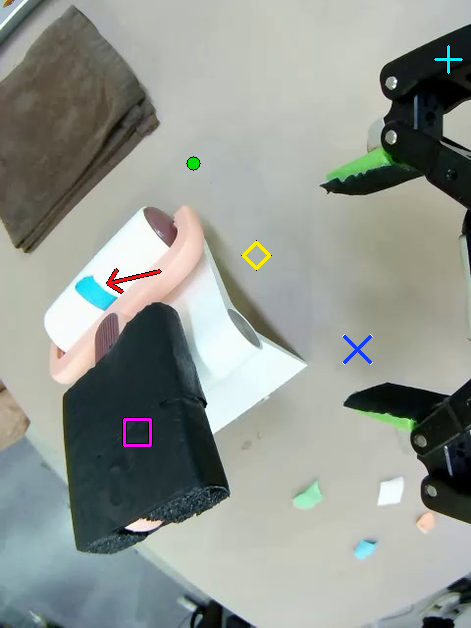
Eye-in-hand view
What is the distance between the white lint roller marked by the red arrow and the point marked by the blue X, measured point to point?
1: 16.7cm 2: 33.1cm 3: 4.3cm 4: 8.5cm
1
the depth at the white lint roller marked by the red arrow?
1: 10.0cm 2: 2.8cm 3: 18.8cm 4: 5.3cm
3
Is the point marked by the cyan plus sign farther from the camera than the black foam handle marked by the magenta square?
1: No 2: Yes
1
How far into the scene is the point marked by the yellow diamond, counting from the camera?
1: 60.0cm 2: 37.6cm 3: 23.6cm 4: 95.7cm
3
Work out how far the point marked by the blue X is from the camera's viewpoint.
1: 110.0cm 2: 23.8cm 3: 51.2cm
2
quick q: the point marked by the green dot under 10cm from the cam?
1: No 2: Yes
1
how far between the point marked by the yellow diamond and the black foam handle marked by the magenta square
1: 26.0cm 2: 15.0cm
2
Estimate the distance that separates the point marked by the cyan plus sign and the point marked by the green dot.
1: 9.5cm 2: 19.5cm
2
